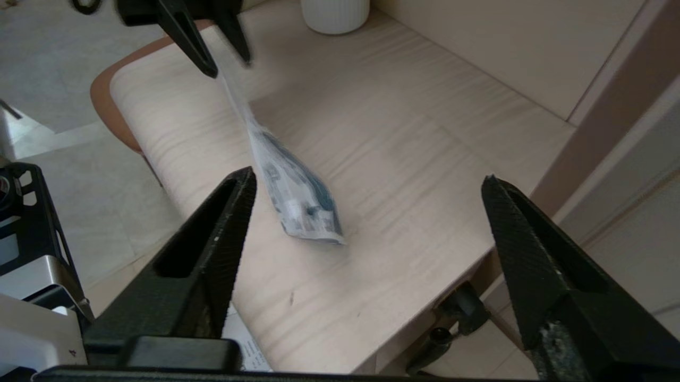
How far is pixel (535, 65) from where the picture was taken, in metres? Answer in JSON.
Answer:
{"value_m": 0.338}
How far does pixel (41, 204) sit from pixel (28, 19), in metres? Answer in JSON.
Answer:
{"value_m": 2.494}
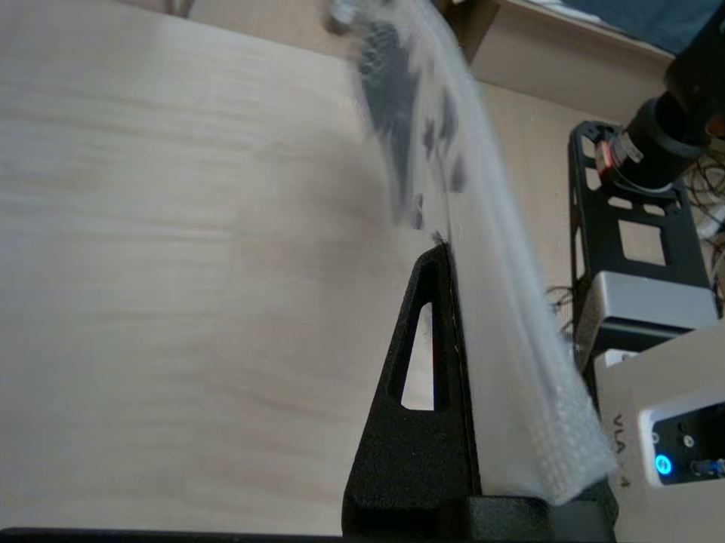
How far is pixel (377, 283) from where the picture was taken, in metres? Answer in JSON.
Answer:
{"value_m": 0.254}
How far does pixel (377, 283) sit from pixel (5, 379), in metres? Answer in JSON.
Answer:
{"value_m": 0.159}
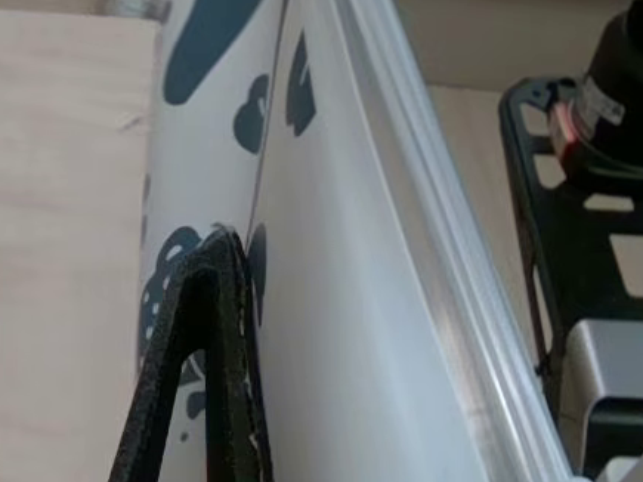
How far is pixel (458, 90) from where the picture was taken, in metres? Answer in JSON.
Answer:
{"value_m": 1.625}
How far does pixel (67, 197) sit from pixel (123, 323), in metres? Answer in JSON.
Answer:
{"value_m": 0.060}
